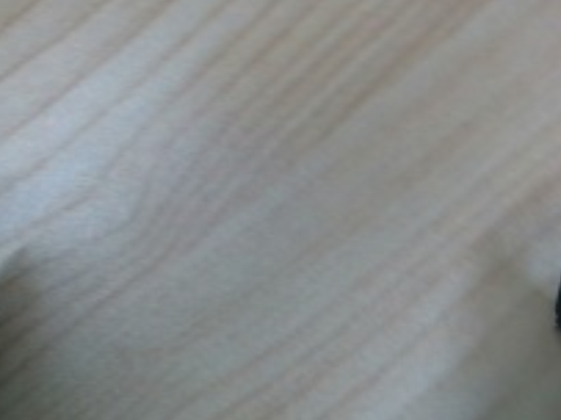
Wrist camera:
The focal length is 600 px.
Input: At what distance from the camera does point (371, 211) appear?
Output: 0.105 m
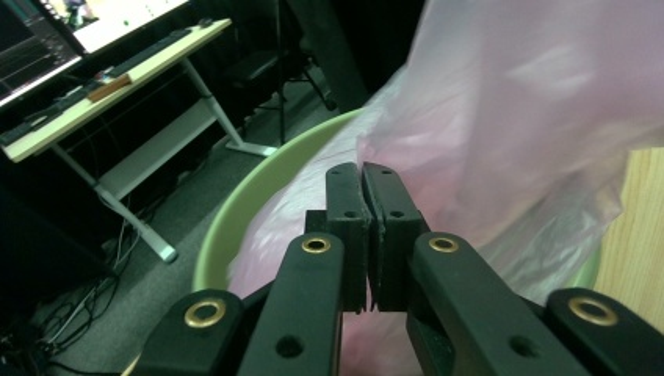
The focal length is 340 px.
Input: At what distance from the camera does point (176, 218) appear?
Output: 1.850 m
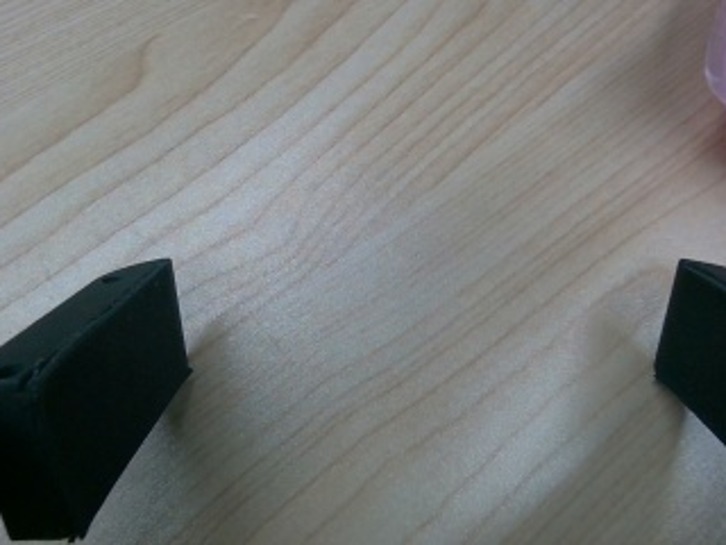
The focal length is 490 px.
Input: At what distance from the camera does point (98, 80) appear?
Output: 0.130 m
